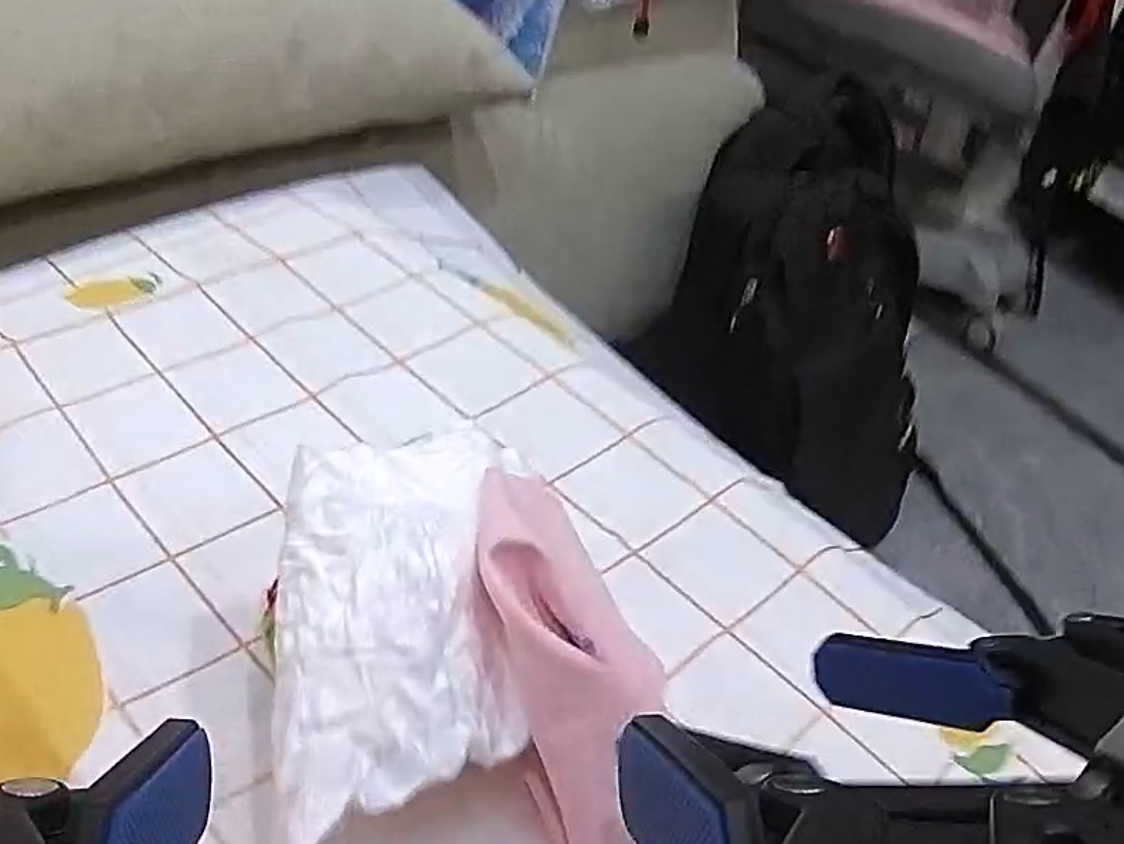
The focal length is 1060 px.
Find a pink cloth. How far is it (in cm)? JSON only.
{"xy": [579, 664], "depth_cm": 30.2}
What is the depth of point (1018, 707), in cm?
20.4
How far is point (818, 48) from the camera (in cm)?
129.5
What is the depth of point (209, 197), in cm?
60.4
